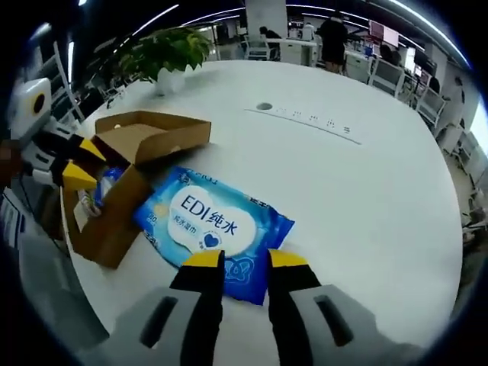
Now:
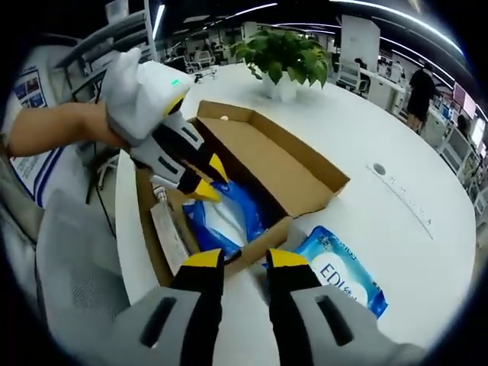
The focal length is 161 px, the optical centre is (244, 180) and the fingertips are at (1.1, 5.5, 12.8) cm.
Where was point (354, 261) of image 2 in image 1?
[216, 186]
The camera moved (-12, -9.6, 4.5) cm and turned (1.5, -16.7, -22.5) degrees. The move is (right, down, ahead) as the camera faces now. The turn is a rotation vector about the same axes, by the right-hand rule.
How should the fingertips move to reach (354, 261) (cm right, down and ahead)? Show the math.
Same point in image 1: (216, 186)
Lens distortion: too large to triangulate
Estimated depth ≈ 15.2 cm
Right of the camera ≈ 14.2 cm
Down from the camera ≈ 10.6 cm
Offset = (right, down, depth) - fingertips = (14.2, 10.6, 15.2) - (1.1, 5.5, 12.8) = (13.1, 5.1, 2.4) cm
Between the fingers? no
